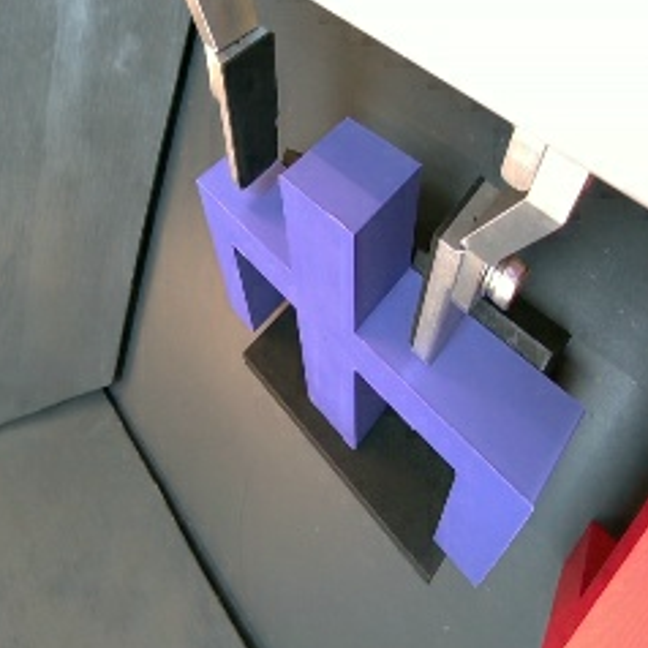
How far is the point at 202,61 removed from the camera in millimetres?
283

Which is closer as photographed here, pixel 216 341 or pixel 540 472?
pixel 540 472

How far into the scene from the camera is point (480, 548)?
5.74 inches

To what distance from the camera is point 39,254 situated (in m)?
0.319

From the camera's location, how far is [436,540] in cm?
17.1

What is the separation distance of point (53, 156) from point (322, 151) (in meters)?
0.259

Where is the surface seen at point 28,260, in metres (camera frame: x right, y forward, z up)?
(-0.229, 0.320, 0.037)

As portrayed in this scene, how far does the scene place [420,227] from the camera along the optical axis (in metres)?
0.202

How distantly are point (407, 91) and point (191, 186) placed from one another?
164 mm

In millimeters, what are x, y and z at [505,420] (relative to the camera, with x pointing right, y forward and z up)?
(52, 123, -21)

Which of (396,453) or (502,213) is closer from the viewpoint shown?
(502,213)

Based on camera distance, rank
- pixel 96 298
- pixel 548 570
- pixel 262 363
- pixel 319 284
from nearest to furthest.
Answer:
pixel 319 284
pixel 548 570
pixel 262 363
pixel 96 298

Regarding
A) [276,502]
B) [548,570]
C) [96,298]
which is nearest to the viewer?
[548,570]

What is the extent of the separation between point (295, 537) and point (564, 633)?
16.5 centimetres

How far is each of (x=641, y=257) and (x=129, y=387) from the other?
13.93 inches

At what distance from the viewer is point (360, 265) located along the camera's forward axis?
4.86 inches

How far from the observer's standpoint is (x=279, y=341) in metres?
0.224

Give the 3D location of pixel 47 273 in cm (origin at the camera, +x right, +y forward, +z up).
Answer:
(-21.6, 32.4, 3.0)

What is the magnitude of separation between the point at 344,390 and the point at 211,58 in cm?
10.1

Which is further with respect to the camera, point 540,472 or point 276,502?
point 276,502

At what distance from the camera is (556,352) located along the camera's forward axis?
13.5 cm

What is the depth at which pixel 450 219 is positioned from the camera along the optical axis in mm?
111

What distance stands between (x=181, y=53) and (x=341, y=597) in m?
0.277
